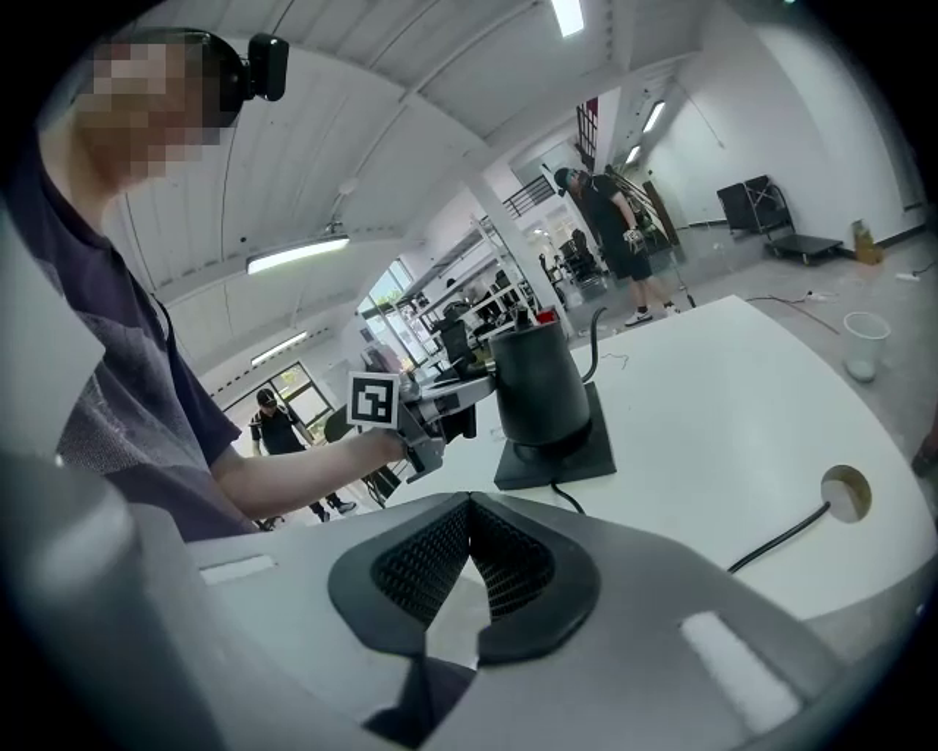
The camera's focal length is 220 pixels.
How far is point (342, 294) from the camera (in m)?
3.869
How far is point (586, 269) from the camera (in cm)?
420.8
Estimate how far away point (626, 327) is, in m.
2.095
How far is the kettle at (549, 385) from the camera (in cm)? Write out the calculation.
Actual size ≈ 15.7 cm
Edge pixels: (547, 323), (552, 447)
Size in the image = √((552 − 547)² + (447 − 323)²) = 124 px
Depth = focal length × actual size ÷ size in the image = 220 × 15.7 ÷ 124 = 27.9 cm
